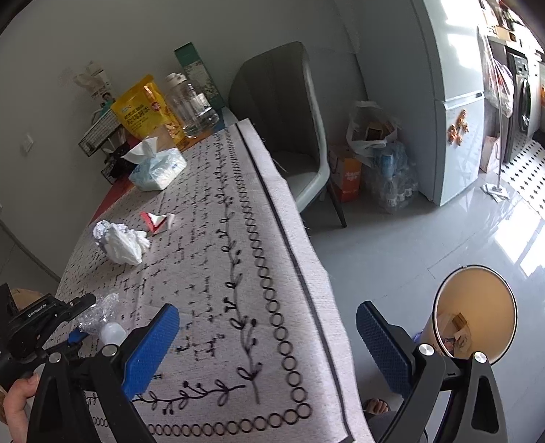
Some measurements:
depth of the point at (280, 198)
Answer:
27.1 cm.
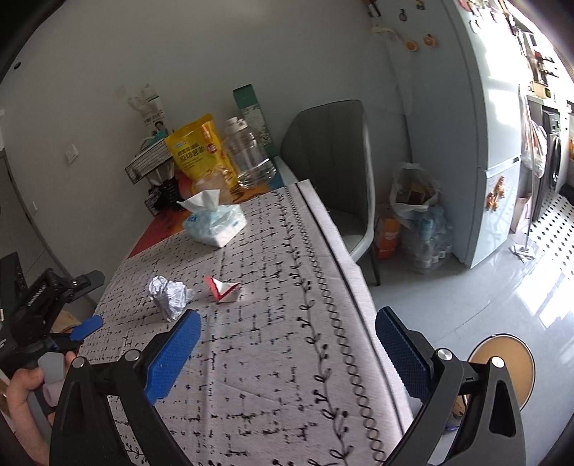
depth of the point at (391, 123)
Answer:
98.3 cm.
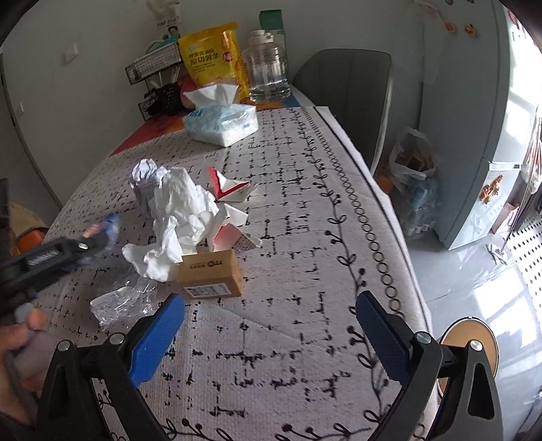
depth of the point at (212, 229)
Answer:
19.1 cm.
